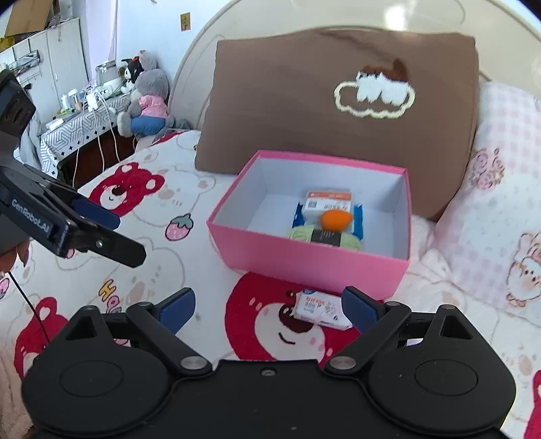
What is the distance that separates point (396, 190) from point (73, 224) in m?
0.460

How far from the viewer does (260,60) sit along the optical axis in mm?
472

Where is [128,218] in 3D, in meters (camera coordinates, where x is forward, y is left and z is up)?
(0.525, 0.325, 0.032)

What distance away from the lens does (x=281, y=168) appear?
47.6cm

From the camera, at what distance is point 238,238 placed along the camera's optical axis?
0.350m

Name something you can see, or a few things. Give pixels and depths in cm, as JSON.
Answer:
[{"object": "wipes packet", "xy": [321, 309], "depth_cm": 33.0}, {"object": "pink box", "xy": [304, 260], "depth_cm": 33.0}]

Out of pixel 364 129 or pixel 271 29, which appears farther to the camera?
pixel 271 29

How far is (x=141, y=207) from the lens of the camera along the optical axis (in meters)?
0.549

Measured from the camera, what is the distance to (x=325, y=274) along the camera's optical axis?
33.7cm

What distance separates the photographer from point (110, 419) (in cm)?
3.1

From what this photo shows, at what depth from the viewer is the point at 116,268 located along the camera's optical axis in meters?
0.427

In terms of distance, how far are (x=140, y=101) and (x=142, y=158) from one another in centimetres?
45.5

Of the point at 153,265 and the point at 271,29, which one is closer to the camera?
the point at 153,265

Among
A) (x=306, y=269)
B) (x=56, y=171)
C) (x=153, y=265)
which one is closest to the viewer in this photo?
(x=306, y=269)

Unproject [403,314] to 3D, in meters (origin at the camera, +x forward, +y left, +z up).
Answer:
(0.079, -0.050, -0.030)

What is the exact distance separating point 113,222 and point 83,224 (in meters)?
0.121

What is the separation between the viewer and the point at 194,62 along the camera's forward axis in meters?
0.722

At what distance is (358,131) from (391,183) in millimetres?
109
